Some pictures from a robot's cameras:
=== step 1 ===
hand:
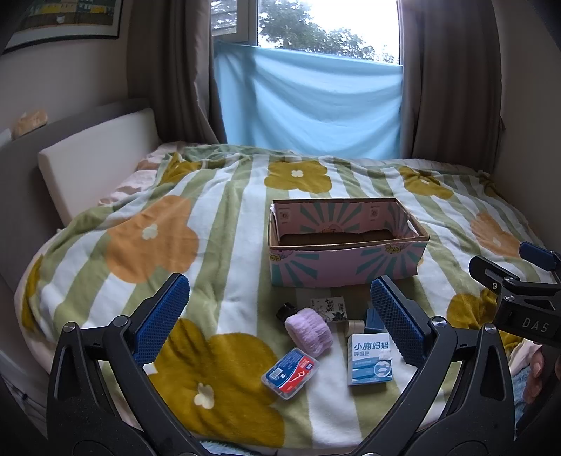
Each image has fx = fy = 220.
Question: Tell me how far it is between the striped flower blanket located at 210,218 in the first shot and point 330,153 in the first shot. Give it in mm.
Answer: 924

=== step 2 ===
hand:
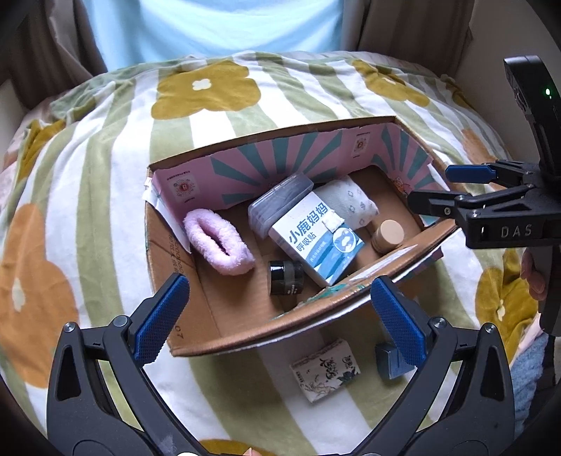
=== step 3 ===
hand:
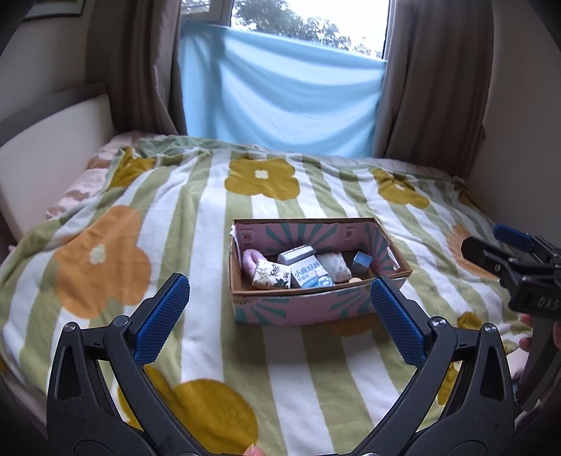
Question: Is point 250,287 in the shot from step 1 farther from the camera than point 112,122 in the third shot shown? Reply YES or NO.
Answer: NO.

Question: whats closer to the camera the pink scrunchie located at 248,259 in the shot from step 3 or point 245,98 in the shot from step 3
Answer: pink scrunchie located at 248,259 in the shot from step 3

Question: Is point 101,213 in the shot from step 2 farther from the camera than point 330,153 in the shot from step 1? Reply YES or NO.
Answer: NO.

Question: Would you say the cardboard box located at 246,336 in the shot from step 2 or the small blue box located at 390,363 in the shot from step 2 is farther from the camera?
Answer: small blue box

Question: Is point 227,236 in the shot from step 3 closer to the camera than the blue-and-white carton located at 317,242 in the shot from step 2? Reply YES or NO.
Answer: NO.

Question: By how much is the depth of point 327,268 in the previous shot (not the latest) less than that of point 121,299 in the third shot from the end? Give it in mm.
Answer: 105

